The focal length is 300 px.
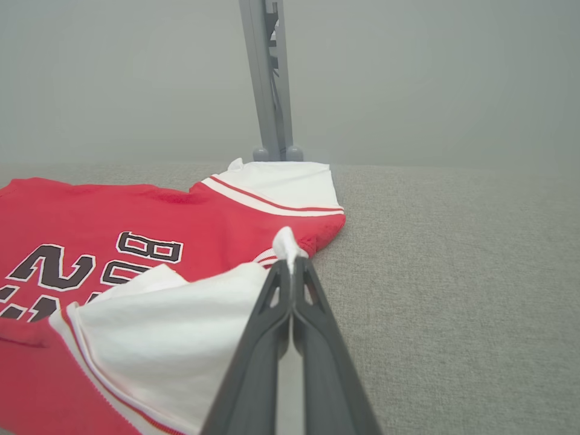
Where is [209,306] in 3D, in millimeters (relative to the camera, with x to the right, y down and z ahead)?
(-32, 35, 117)

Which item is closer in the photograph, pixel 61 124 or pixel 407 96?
pixel 407 96

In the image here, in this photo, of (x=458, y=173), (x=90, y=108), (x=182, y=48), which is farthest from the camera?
(x=90, y=108)

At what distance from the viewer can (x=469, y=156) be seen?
1.964 feet

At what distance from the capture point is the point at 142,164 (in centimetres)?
42.3

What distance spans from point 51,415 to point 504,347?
0.268 m

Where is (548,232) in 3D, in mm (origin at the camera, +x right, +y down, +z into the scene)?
(221, 13, 251)

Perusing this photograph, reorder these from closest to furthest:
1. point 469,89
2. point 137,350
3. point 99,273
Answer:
1. point 137,350
2. point 99,273
3. point 469,89

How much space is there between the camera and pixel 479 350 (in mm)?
174

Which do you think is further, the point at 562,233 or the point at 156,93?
the point at 156,93

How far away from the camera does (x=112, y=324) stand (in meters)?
0.129

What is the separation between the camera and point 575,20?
1.438 feet

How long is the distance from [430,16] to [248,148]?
0.411m

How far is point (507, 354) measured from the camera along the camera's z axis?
0.172 m

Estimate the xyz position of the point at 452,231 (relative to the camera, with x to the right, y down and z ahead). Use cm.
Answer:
(14.0, 1.2, 25.7)

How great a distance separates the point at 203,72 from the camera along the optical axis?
1.995ft

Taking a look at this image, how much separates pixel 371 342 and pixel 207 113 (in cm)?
61.2

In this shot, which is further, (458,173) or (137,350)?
(458,173)

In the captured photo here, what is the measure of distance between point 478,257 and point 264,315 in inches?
8.63

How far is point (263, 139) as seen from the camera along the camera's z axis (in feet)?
2.228

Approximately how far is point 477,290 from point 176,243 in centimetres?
23.7

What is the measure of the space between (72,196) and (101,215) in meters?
0.072

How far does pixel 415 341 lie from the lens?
18.0cm
